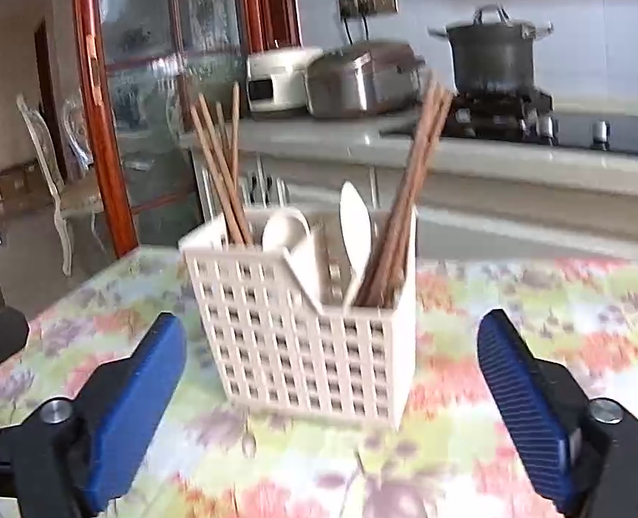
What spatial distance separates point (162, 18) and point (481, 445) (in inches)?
64.42

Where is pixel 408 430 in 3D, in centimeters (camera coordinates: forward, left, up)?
(32.3, -6.5, -13.0)

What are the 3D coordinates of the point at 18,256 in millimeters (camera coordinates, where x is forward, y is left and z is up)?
(3002, 2335, -49)

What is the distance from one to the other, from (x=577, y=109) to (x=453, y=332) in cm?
89.6

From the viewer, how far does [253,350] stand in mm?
325

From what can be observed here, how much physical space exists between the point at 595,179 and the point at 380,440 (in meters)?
0.51

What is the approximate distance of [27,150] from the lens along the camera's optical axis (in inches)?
192.96

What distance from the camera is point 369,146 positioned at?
2.868 feet

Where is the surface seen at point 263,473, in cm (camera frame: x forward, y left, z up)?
(29.9, 4.0, -15.4)

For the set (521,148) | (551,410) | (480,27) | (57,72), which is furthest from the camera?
(57,72)

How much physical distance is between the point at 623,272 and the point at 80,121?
360.7cm

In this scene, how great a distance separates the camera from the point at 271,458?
0.31 m

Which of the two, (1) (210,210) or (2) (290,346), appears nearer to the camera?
(2) (290,346)

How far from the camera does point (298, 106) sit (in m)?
1.35

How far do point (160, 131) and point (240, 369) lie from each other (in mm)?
1415

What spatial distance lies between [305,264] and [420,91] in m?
1.17

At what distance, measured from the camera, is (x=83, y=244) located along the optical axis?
3.05 meters

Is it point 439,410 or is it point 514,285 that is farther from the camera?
point 514,285

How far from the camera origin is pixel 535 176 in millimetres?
646

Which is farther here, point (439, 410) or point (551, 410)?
point (439, 410)

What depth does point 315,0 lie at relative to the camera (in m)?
1.54

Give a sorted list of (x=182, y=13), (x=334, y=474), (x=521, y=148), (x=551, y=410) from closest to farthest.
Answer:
(x=551, y=410), (x=334, y=474), (x=521, y=148), (x=182, y=13)

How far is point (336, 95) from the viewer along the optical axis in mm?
1169
